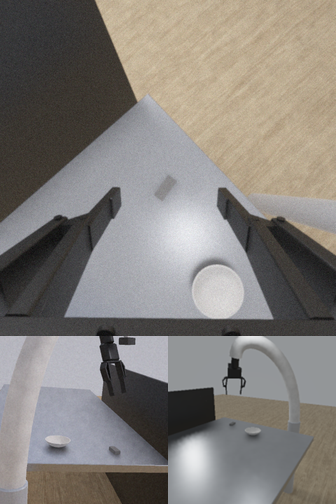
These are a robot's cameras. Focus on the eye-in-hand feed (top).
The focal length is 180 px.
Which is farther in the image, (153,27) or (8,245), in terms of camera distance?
(153,27)

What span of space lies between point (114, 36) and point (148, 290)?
1292 mm

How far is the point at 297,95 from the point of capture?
40.25 inches

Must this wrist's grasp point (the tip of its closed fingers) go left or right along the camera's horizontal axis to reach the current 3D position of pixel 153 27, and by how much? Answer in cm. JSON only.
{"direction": "left", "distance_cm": 8.9}

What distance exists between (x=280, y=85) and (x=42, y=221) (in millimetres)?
1249

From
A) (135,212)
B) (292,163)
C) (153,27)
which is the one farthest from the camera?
(153,27)

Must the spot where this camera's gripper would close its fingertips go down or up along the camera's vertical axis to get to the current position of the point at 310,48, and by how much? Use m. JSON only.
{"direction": "up", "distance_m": 0.711}

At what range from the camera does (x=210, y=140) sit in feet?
3.316

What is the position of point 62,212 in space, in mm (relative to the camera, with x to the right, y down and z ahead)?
(-226, 94, 390)

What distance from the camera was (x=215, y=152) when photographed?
1.003 m

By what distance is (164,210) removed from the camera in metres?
0.384

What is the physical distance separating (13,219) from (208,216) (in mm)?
416

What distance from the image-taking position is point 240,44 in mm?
1062

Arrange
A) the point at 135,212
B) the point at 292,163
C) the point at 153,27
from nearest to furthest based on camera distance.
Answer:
the point at 135,212
the point at 292,163
the point at 153,27

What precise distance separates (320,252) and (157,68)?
116.7 centimetres

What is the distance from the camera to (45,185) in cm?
39.7

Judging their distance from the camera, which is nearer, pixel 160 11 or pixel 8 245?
pixel 8 245

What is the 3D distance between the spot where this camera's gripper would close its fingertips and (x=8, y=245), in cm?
42.7

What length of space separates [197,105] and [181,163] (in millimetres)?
739

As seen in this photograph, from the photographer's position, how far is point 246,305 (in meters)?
0.361

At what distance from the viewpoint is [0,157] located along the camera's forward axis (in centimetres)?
40.7

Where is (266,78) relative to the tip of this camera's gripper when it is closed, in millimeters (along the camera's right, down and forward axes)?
(557, -537, 870)

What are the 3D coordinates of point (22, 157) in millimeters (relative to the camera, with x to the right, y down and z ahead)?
(-366, -26, 458)

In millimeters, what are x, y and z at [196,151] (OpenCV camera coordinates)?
(62, -36, 395)

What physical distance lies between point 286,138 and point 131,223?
99.4 cm

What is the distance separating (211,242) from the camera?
375mm
